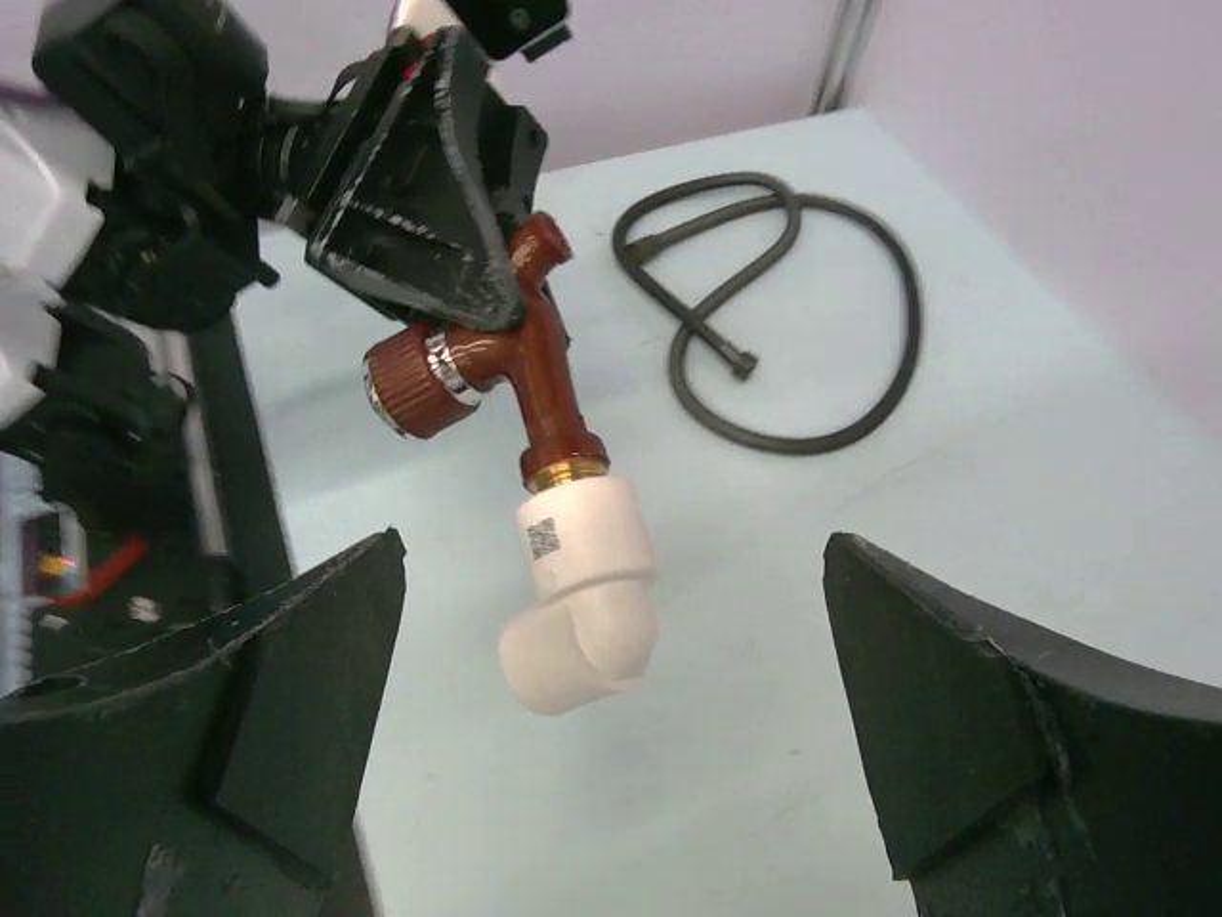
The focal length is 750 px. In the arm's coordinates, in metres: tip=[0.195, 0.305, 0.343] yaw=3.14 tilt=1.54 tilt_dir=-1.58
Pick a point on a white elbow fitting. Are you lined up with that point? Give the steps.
White elbow fitting: at (575, 650)
Where the gripper would land, going straight down: (601, 669)
Gap right in the image ≈ -0.007 m
Gap up in the image ≈ 0.004 m
Image right, in the arm's axes = (cos(yaw), sin(yaw)) = (cos(3.14), sin(3.14)) = (-1.000, 0.002)
Image up, in the arm's axes = (-sin(yaw), cos(yaw)) = (-0.002, -1.000)
Move = gap right × image right + gap up × image up = -0.007 × (-1.000, 0.002) + 0.004 × (-0.002, -1.000) = (0.007, -0.004) m
New position = tip + move = (0.195, 0.305) + (0.007, -0.004) = (0.202, 0.301) m
Distance to move = √(0.007² + (-0.004)²) = 0.008 m
Lined up (within 0.02 m)? 0.008 < 0.02, so yes
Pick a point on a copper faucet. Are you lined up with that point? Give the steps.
Copper faucet: at (430, 373)
Where the gripper would land, going straight down: (601, 669)
Gap right in the image ≈ -0.058 m
Gap up in the image ≈ 0.098 m
Image right, in the arm's axes = (cos(yaw), sin(yaw)) = (cos(3.14), sin(3.14)) = (-1.000, 0.002)
Image up, in the arm's axes = (-sin(yaw), cos(yaw)) = (-0.002, -1.000)
Move = gap right × image right + gap up × image up = -0.058 × (-1.000, 0.002) + 0.098 × (-0.002, -1.000) = (0.058, -0.098) m
New position = tip + move = (0.195, 0.305) + (0.058, -0.098) = (0.253, 0.207) m
Distance to move = √(0.058² + (-0.098)²) = 0.114 m
Lined up (within 0.02 m)? 0.114 ≥ 0.02, so no
